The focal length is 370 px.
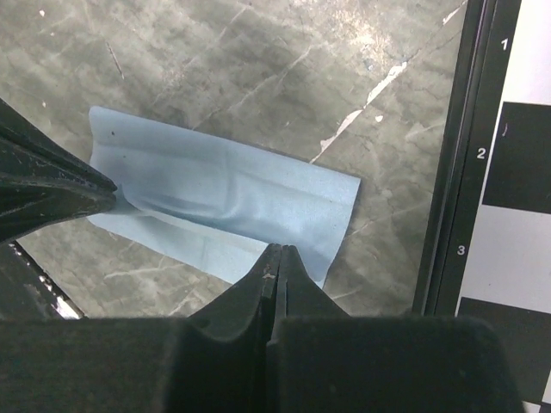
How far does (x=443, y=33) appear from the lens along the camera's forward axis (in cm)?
13.8

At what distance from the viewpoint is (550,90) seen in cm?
11.4

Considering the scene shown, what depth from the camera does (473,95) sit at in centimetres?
12.2

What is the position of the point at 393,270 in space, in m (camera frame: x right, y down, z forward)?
(0.053, 0.028, 0.163)

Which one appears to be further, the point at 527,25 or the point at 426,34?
the point at 426,34

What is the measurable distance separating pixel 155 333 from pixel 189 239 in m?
0.161

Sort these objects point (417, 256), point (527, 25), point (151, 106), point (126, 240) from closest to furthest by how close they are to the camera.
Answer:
point (527, 25), point (417, 256), point (151, 106), point (126, 240)

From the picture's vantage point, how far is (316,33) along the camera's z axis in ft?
0.500

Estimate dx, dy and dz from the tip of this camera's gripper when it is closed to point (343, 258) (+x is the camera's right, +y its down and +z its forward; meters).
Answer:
(0.029, 0.006, 0.019)

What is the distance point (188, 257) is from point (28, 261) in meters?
0.108

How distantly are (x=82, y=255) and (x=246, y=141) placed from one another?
0.394ft

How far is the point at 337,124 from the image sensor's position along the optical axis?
0.157 meters

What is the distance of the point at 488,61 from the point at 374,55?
44 millimetres

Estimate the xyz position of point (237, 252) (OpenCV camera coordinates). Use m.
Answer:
(-0.018, 0.022, 0.184)

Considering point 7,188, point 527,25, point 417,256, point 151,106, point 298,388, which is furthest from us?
point 151,106

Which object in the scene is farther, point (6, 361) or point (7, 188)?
point (7, 188)

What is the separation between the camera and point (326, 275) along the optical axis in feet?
0.567

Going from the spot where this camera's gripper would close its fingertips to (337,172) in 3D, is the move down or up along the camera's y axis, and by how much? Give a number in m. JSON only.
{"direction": "up", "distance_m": 0.033}

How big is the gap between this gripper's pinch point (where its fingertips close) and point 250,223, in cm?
3.3

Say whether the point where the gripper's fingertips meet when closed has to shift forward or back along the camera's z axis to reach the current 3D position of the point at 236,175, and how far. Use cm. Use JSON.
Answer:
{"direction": "forward", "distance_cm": 2.6}

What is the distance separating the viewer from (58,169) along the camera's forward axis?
5.62 inches

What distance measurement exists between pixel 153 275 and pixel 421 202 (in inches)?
5.56

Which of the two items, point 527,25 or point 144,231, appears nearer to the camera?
point 527,25

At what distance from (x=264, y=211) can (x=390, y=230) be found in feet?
0.188

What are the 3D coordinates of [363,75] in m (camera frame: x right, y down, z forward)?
(0.036, -0.054, 0.150)

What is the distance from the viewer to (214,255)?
0.618 ft

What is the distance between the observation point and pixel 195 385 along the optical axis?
39 millimetres
